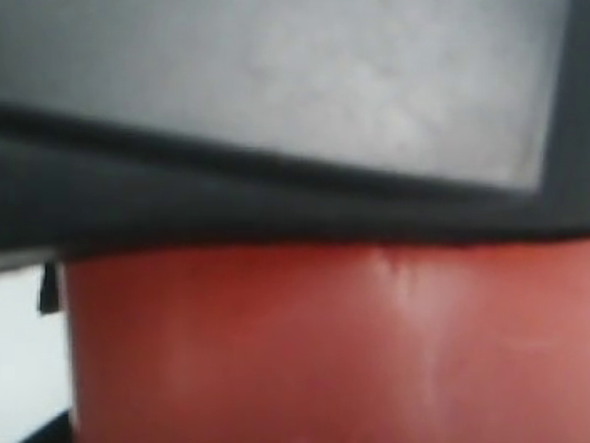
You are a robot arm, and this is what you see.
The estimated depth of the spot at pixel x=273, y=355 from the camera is 7.2cm.
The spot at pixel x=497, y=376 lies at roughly 7.3cm from the camera.
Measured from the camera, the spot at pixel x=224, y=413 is 7.4cm away.
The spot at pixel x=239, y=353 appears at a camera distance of 7.3cm.
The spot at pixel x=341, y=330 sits 7.1cm from the camera.
